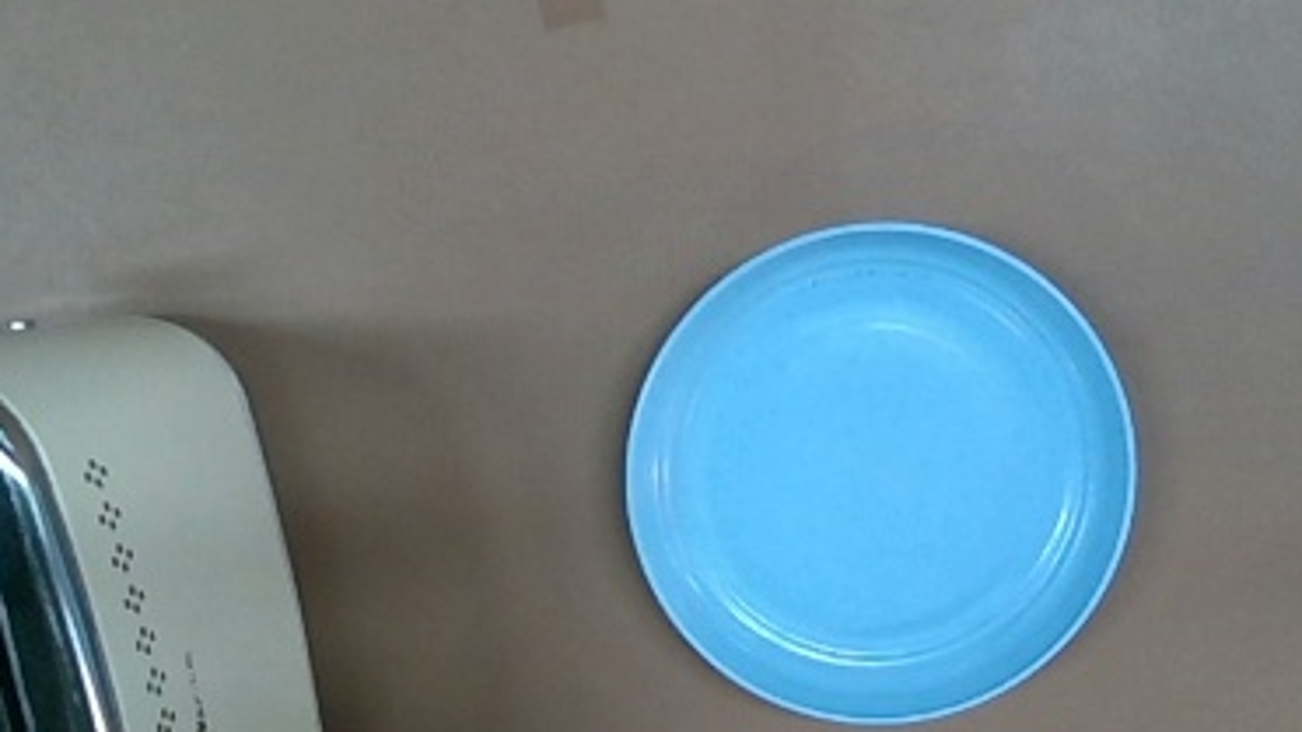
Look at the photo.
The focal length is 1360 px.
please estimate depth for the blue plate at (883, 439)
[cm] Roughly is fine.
54 cm
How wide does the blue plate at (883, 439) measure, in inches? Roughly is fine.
8 in
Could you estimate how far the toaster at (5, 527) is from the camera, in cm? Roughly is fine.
37 cm
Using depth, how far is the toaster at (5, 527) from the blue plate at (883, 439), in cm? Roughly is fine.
31 cm
